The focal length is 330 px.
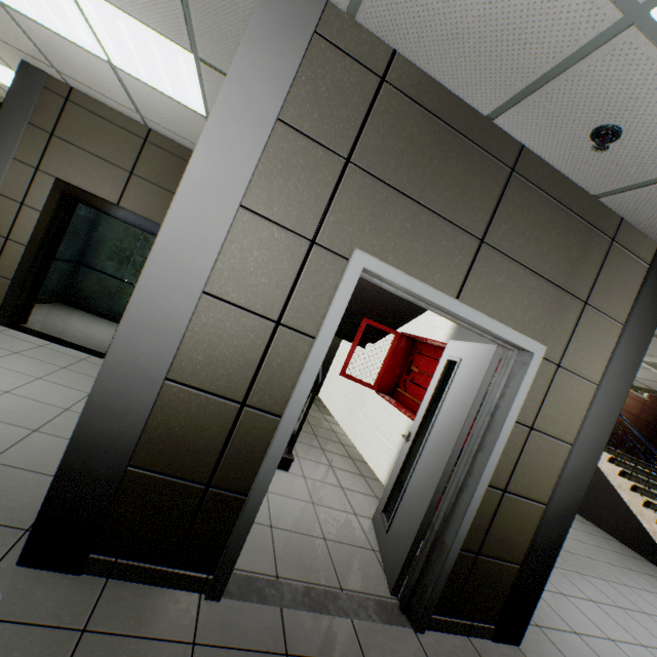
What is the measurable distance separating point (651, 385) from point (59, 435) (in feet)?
32.9

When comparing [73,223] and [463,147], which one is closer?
[463,147]

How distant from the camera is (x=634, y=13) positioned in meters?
1.29

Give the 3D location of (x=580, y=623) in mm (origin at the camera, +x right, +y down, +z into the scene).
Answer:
(2489, 2915, 3244)

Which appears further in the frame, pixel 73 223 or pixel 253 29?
pixel 73 223

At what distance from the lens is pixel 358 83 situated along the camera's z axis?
6.00ft

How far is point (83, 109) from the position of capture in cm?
439

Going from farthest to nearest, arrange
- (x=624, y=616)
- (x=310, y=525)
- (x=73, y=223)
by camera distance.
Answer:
1. (x=73, y=223)
2. (x=624, y=616)
3. (x=310, y=525)

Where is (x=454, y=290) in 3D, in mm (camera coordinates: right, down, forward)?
(812, -249, 2121)

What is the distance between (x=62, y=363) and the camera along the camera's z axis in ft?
13.3

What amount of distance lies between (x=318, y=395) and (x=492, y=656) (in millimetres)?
6302

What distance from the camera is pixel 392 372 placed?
17.1 ft

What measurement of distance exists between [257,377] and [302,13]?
1.92 meters

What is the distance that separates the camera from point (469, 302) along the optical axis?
2158mm

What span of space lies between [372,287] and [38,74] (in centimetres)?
520

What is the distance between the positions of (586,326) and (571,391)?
495 mm

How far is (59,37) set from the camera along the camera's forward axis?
3.26m

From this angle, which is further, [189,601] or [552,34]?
[189,601]

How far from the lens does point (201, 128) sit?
3.93 meters

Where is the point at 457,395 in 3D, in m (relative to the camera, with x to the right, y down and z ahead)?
(1.09, 0.57, 2.79)

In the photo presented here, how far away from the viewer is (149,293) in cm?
165

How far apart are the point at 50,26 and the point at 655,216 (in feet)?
17.7

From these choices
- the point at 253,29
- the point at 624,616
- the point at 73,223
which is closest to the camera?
the point at 253,29
